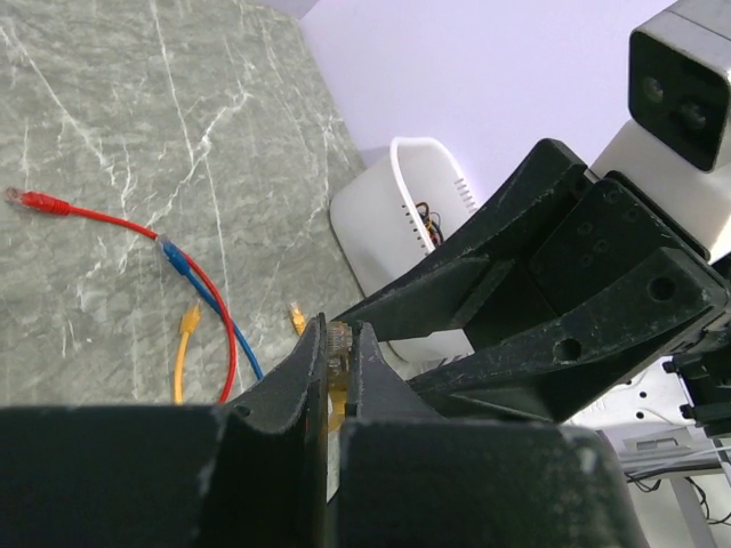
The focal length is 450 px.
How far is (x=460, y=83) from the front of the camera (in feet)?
2.51

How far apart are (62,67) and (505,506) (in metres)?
0.54

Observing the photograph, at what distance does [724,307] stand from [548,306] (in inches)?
2.37

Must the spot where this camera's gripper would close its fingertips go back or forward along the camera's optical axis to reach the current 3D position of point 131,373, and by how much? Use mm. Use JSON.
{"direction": "forward", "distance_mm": 220}

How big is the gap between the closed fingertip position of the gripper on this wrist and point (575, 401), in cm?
8.8

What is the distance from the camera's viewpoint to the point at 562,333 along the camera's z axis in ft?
0.48

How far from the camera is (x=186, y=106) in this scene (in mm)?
534

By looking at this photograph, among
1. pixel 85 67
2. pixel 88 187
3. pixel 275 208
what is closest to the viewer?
pixel 88 187

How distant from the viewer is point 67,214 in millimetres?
375

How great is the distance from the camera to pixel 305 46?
2.749ft

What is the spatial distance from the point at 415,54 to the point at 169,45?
423mm

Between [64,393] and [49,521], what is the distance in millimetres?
365

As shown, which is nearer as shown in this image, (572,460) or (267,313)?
(572,460)

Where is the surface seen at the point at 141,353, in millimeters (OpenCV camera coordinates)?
(-191, 66, 382)

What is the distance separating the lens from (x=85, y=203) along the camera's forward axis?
39.1 cm

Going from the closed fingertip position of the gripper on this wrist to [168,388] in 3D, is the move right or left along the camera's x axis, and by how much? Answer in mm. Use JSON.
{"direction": "left", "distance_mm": 165}

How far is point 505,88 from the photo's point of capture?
733mm

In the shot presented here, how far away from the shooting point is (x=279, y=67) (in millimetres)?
733

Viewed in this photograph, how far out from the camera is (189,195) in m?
0.49

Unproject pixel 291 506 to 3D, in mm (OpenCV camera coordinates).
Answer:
(-10, 31, 59)

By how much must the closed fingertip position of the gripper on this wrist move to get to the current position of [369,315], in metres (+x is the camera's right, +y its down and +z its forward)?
(0.008, -0.002, 0.035)

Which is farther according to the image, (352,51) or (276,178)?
(352,51)

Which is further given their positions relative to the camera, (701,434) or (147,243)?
(701,434)

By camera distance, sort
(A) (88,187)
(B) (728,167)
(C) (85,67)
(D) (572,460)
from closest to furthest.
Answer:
(D) (572,460) < (B) (728,167) < (A) (88,187) < (C) (85,67)

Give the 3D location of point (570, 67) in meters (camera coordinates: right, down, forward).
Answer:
(0.319, -0.323, 0.683)

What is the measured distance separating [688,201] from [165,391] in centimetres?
38.9

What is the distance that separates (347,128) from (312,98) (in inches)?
3.76
